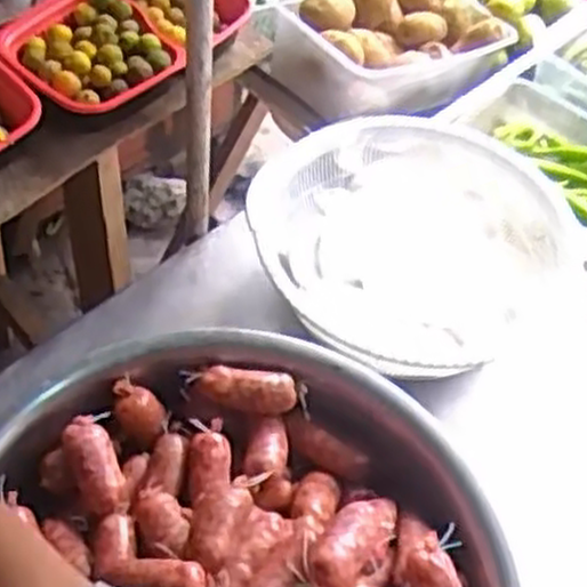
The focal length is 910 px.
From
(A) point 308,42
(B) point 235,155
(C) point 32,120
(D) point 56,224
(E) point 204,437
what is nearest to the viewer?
(E) point 204,437

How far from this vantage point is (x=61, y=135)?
743 millimetres

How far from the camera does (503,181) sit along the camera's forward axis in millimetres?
865

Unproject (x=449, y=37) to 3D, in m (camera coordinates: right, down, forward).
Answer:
(0.169, -0.280, 1.007)

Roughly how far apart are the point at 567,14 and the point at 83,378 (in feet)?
2.261

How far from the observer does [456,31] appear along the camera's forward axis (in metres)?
1.003

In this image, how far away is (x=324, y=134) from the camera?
85.4cm

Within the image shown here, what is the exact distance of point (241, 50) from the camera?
825 millimetres

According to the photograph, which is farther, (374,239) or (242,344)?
(374,239)

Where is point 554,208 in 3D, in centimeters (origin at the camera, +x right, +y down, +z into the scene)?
(23.3, -7.7, 83.7)

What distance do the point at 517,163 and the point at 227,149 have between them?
743 millimetres

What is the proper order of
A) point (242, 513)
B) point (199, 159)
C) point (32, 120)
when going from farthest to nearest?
point (199, 159), point (32, 120), point (242, 513)

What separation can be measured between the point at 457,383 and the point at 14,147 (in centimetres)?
43.0

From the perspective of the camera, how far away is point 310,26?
88.8 cm

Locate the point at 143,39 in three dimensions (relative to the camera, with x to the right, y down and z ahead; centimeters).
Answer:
(-12.9, -21.8, 76.9)

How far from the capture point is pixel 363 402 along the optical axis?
0.664 m

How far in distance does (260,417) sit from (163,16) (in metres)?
0.390

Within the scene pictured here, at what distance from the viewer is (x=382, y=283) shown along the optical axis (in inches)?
31.86

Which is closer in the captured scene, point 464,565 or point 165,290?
point 464,565

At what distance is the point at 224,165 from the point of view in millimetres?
1513

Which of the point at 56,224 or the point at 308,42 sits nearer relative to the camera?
the point at 308,42

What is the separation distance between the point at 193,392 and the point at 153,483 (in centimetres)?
7.9

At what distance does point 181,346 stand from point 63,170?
0.184m
